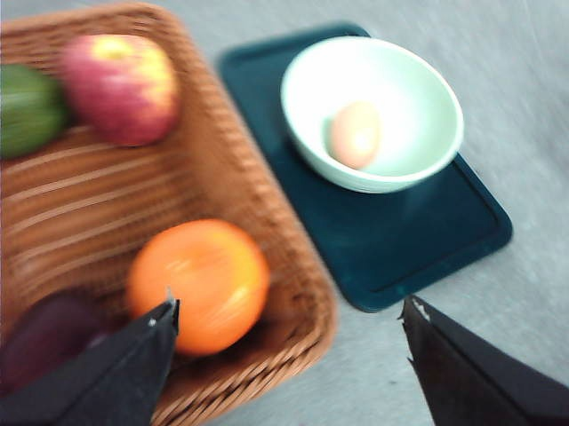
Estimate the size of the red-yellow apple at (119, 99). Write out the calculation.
Actual size ~ 7.4 cm
Endpoints: (119, 35), (119, 145)
Apparent size = 145 - 35 = 110 px
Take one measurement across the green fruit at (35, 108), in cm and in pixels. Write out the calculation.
Actual size ~ 5.4 cm
Endpoints: (35, 69), (35, 149)
Apparent size = 149 - 69 = 80 px
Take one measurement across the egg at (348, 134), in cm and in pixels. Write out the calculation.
Actual size ~ 4.5 cm
Endpoints: (328, 134), (380, 134)
Apparent size = 380 - 328 = 52 px
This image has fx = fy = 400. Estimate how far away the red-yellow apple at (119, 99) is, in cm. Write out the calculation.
Depth = focal length * actual size / apparent size = 400 * 7.4 / 110 = 26.9 cm
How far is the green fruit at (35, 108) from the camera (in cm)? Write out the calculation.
Depth = focal length * actual size / apparent size = 400 * 5.4 / 80 = 27.0 cm
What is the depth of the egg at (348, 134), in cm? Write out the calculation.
Depth = focal length * actual size / apparent size = 400 * 4.5 / 52 = 34.6 cm
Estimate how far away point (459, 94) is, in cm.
41.9
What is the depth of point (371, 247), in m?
0.318
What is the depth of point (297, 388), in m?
0.266
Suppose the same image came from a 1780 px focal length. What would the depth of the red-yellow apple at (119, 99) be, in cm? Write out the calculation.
Depth = focal length * actual size / apparent size = 1780 * 7.4 / 110 = 119.7 cm
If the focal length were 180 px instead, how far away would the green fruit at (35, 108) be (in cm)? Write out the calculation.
Depth = focal length * actual size / apparent size = 180 * 5.4 / 80 = 12.2 cm
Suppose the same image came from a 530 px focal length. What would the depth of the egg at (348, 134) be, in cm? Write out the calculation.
Depth = focal length * actual size / apparent size = 530 * 4.5 / 52 = 45.9 cm
